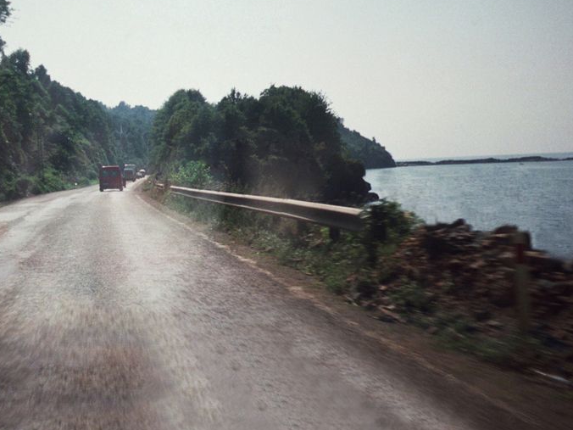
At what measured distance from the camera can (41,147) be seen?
74543mm

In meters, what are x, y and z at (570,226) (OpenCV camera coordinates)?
(7.80, 0.33, 15.76)

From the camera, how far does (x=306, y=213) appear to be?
971 cm

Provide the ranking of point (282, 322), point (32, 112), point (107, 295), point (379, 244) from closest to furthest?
1. point (282, 322)
2. point (107, 295)
3. point (379, 244)
4. point (32, 112)

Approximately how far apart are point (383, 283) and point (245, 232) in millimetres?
6210

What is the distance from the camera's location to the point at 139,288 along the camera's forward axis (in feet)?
22.6

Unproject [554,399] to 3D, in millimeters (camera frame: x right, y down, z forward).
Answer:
(1798, 1247, 3832)

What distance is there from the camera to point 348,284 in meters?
7.31

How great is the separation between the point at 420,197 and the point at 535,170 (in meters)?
52.7

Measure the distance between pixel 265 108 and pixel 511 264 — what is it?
243 ft

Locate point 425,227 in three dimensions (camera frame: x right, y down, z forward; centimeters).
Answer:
(191, 18, 775)

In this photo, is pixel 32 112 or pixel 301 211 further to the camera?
pixel 32 112

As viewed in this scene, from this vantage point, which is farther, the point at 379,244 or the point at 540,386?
the point at 379,244

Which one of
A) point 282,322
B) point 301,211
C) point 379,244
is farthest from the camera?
point 301,211

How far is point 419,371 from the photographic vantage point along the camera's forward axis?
421 centimetres

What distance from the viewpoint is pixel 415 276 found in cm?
702

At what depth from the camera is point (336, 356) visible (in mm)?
4434

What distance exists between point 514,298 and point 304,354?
2.48 metres

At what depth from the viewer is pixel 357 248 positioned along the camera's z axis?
8.41 m

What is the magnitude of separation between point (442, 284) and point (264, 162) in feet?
205

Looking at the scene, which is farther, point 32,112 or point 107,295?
point 32,112

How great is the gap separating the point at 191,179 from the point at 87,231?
13.1 meters

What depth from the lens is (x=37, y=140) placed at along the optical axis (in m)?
76.2
